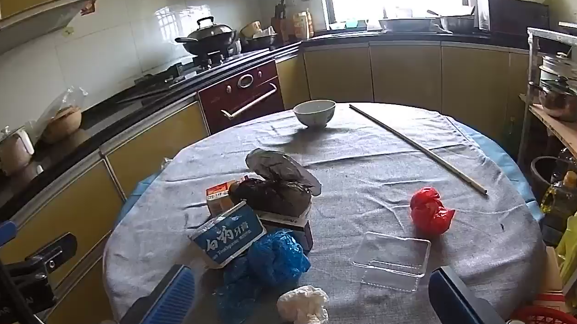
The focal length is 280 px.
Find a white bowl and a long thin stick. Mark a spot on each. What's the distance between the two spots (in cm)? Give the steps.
White bowl: pixel (313, 114), depth ≈ 71.6 cm
Long thin stick: pixel (469, 180), depth ≈ 44.9 cm
Difference across the image ≈ 32.6 cm
Depth difference = 71.6 - 44.9 = 26.7 cm
Total distance = sqrt(difference across the image^2 + depth difference^2) = sqrt(32.6^2 + 26.7^2) = 42.1 cm
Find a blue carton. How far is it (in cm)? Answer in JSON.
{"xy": [226, 236], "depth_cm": 33.8}
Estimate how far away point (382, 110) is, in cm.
81.1
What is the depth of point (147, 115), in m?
0.745
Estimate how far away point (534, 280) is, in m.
0.267
